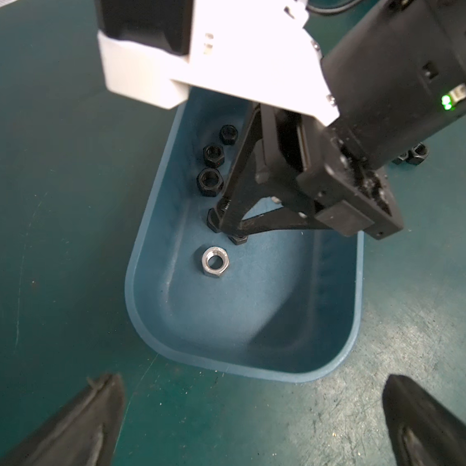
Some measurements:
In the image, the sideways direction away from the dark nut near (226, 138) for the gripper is right.
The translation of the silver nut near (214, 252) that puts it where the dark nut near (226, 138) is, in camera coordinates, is 0.6 cm to the right, 10.9 cm up and 4.0 cm forward.
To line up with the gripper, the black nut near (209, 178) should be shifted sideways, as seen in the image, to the right.
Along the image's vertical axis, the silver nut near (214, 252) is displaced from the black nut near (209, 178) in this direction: down.
